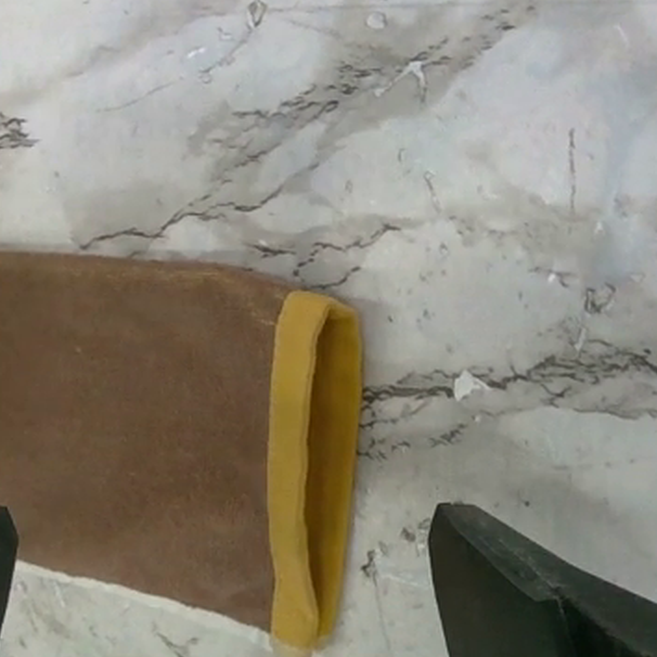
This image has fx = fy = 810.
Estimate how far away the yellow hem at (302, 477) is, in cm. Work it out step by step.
Physical span ≈ 2.8 cm
Opposite edges: (268, 476), (353, 479)
Apparent span = √((353 − 268)² + (479 − 476)²) = 85 px
Depth = focal length × physical span / apparent span = 810 × 2.8 / 85 = 26.7 cm
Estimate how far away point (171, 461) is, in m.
0.281
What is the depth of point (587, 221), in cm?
21.2
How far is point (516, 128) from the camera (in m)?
0.217
